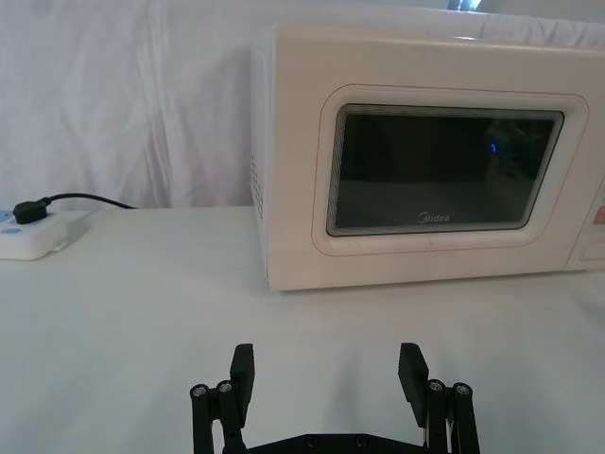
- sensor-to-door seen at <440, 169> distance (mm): 355
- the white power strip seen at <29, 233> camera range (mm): 421
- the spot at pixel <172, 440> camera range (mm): 242
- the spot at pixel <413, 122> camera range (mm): 325
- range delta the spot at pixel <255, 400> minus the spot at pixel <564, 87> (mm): -62
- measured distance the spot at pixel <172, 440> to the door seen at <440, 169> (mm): 310
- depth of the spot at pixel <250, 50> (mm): 559
